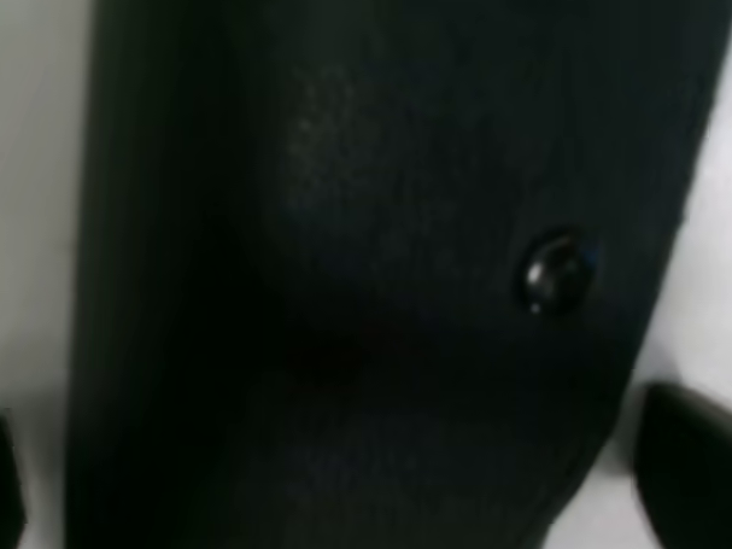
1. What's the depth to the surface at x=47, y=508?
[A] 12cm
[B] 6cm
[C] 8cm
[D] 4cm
A
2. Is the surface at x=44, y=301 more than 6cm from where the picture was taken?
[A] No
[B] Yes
B
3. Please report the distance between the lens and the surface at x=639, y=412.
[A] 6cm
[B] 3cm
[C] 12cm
C
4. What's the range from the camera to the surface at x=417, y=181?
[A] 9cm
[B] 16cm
A
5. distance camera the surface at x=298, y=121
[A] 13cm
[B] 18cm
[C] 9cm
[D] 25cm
C
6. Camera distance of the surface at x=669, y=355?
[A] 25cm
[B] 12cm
B
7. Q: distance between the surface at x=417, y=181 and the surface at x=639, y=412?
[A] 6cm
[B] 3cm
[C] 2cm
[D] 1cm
A
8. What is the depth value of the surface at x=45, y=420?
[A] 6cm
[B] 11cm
B
